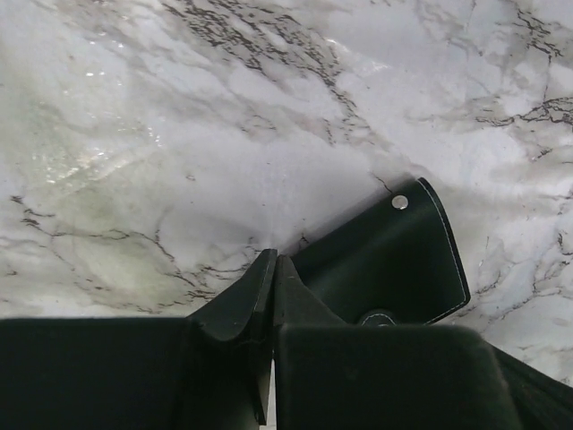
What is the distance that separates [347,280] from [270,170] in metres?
0.062

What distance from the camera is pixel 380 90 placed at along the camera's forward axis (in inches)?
5.72

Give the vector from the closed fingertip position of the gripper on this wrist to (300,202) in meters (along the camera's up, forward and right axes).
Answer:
(0.026, 0.011, 0.012)

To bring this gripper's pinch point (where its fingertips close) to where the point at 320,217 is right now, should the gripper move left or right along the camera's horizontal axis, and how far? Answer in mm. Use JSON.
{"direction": "right", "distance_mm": 22}

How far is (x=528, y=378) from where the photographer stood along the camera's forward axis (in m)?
0.160

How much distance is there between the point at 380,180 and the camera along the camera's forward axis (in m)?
0.164

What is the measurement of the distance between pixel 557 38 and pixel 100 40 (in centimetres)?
18.5

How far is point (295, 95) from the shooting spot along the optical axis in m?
0.139

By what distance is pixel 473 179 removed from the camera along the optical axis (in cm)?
17.5

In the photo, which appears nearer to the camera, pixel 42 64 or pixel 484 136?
pixel 42 64

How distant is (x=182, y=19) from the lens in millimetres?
120

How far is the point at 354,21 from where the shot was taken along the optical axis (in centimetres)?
13.2

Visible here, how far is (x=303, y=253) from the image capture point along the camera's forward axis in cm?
16.4

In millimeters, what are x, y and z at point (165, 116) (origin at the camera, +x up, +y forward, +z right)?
(39, 132, -47)

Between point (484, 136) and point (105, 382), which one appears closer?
point (105, 382)

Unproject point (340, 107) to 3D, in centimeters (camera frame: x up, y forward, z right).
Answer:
(4.6, 14.5, 2.1)

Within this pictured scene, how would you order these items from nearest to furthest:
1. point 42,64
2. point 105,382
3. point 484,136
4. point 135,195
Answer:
point 105,382 < point 42,64 < point 135,195 < point 484,136

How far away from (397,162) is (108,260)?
13.7 centimetres

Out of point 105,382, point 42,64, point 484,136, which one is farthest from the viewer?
point 484,136

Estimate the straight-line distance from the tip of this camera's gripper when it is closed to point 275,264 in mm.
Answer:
22

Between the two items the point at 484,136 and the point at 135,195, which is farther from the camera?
the point at 484,136

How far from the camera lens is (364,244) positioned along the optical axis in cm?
15.9

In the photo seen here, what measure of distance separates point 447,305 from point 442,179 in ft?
0.217

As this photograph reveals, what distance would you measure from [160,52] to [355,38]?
7.3cm

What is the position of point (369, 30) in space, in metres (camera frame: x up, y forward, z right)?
(0.073, 0.134, 0.031)

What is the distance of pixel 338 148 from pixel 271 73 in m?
0.042

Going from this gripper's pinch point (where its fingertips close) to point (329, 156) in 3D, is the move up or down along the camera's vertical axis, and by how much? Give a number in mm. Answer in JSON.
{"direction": "up", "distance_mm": 46}
